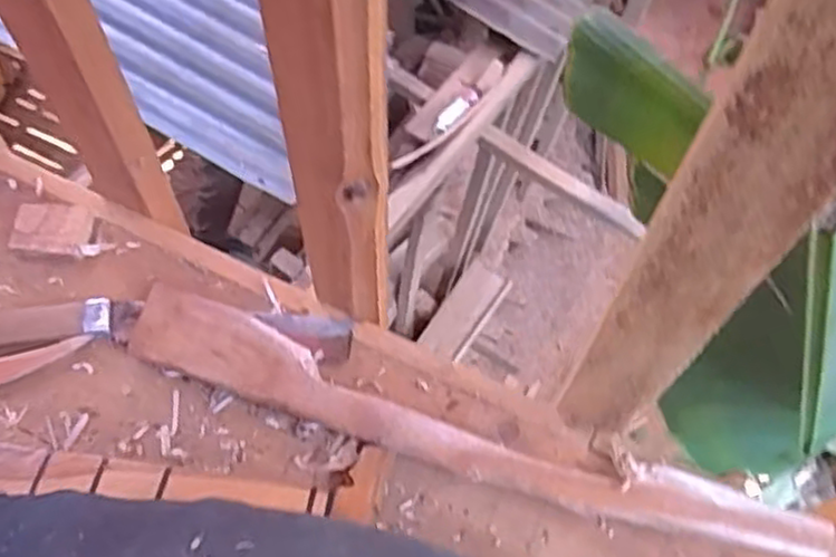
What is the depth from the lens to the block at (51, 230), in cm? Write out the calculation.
Edges: (12, 226), (92, 232)
Actual span parallel to the image plane: about 6.5 cm
Span in the image = sqrt((92 - 12)^2 + (232 - 226)^2) = 80 px
Focal length: about 780 px
Depth = focal length * actual span / span in the image = 780 * 6.5 / 80 = 63.4 cm
